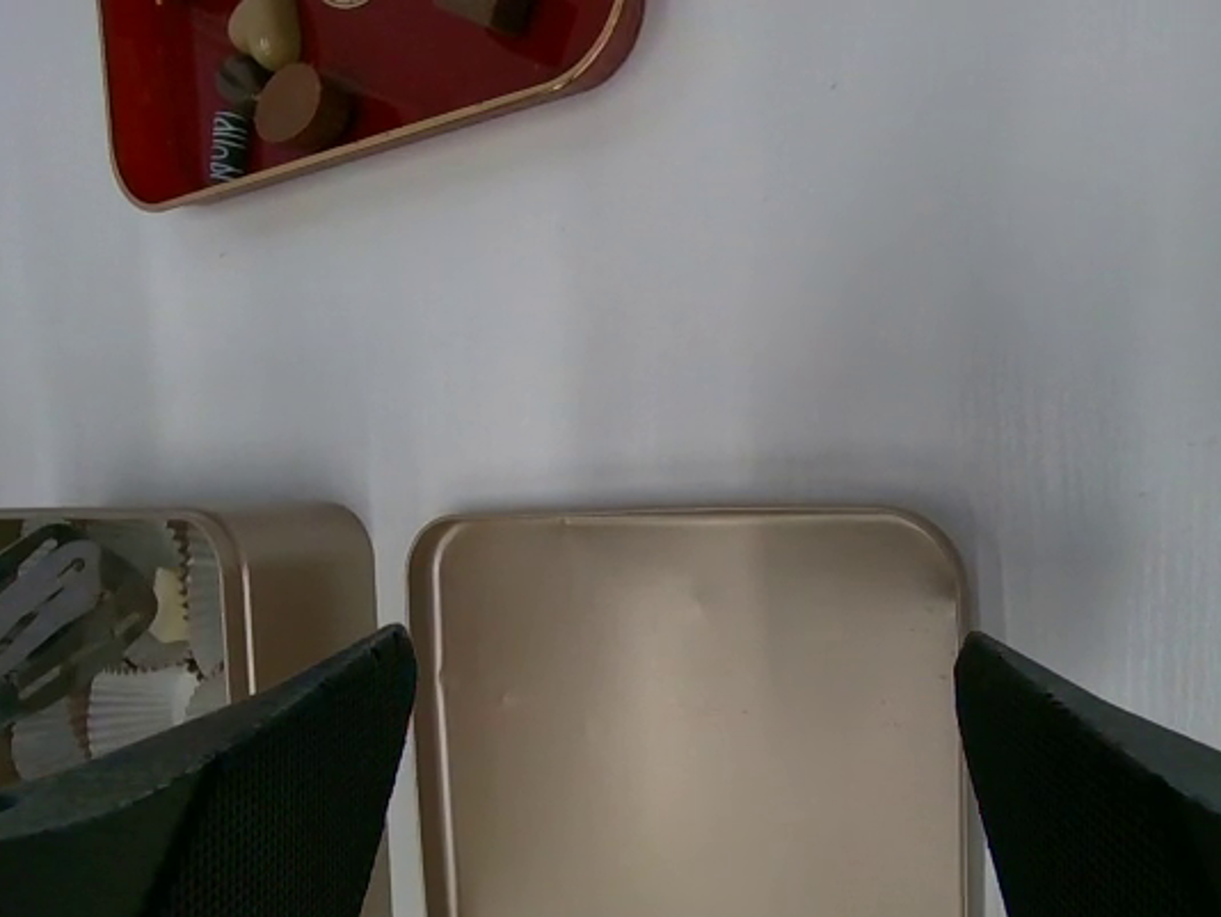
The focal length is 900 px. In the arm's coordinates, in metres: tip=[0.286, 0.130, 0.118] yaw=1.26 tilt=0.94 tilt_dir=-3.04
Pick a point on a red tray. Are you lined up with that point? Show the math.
Red tray: pixel (424, 69)
Spot straight below the gripper: (872, 603)
Offset right in the picture ~ -0.151 m
Offset up in the picture ~ 0.170 m
Picture right, in the arm's axes = (cos(yaw), sin(yaw)) = (cos(1.26), sin(1.26)) = (0.306, 0.952)
Picture up, in the arm's axes = (-sin(yaw), cos(yaw)) = (-0.952, 0.306)
Move = offset right * picture right + offset up * picture up = -0.151 * (0.306, 0.952) + 0.170 * (-0.952, 0.306) = (-0.208, -0.092) m
Goal = tip + move = (0.286, 0.130) + (-0.208, -0.092) = (0.078, 0.038) m
Distance to move = sqrt((-0.208)**2 + (-0.092)**2) = 0.227 m
Lined up (within 0.02 m)? 0.227 >= 0.02, so no
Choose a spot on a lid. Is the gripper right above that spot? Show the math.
Lid: pixel (691, 767)
Spot straight below the gripper: (872, 603)
Offset right in the picture ~ -0.055 m
Offset up in the picture ~ -0.053 m
Picture right, in the arm's axes = (cos(yaw), sin(yaw)) = (cos(1.26), sin(1.26)) = (0.306, 0.952)
Picture up, in the arm's axes = (-sin(yaw), cos(yaw)) = (-0.952, 0.306)
Move = offset right * picture right + offset up * picture up = -0.055 * (0.306, 0.952) + (-0.053) * (-0.952, 0.306) = (0.034, -0.069) m
Goal = tip + move = (0.286, 0.130) + (0.034, -0.069) = (0.320, 0.061) m
Distance to move = sqrt(0.034**2 + (-0.069)**2) = 0.077 m
Lined up (within 0.02 m)? 0.077 >= 0.02, so no
